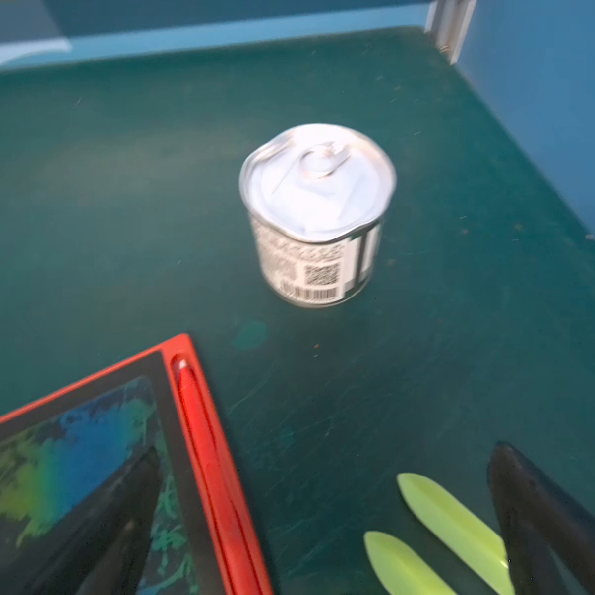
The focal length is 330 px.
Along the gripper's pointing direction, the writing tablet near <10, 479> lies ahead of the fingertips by 1.3 inches.
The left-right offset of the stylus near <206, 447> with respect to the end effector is 2.1 inches to the left.
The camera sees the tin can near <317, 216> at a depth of 6.5 inches.
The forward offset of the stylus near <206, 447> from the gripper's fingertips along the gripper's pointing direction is 1.8 inches.
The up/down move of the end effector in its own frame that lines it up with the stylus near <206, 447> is 2.1 inches down.
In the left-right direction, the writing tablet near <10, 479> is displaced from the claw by 5.5 inches to the left.
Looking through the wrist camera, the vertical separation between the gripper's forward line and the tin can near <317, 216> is 1.6 inches up.
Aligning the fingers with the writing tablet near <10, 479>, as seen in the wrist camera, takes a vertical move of 2.2 inches down.
